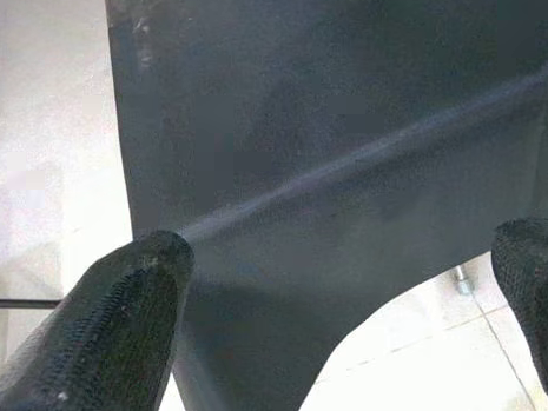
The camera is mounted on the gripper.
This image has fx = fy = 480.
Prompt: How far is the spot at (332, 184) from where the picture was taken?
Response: 18.5 cm

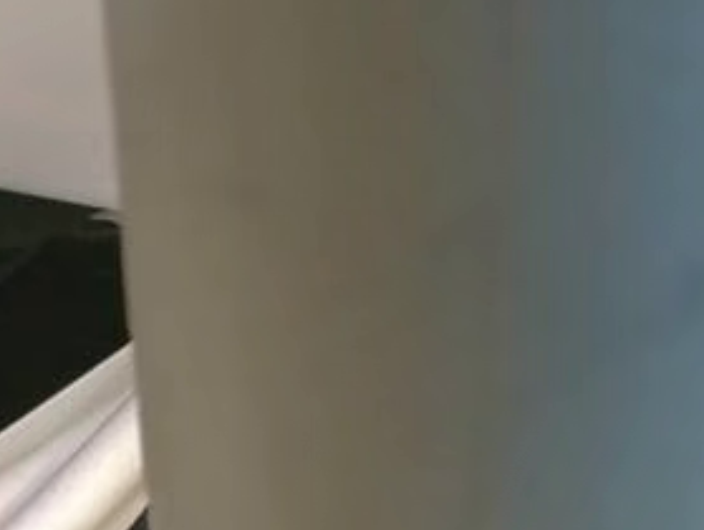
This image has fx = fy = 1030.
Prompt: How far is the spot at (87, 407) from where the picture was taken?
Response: 51.7 cm

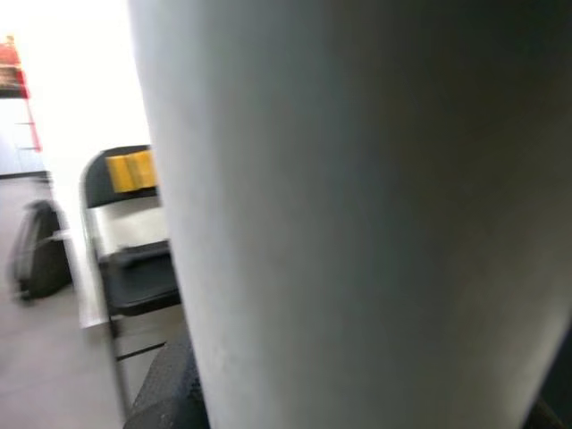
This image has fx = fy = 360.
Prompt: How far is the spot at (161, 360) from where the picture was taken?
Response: 6.9 cm

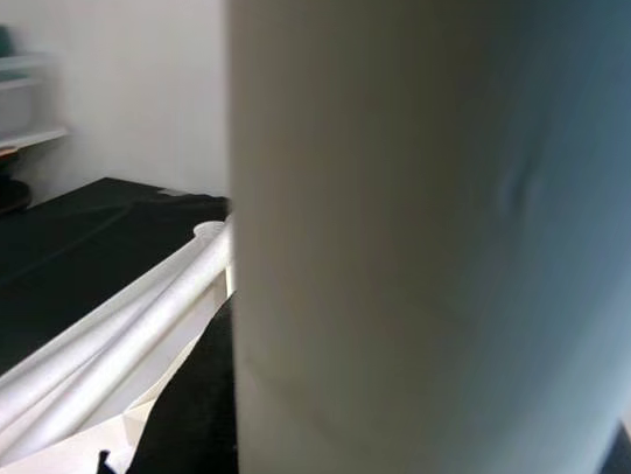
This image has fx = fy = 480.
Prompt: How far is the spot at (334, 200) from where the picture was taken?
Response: 5.5 cm

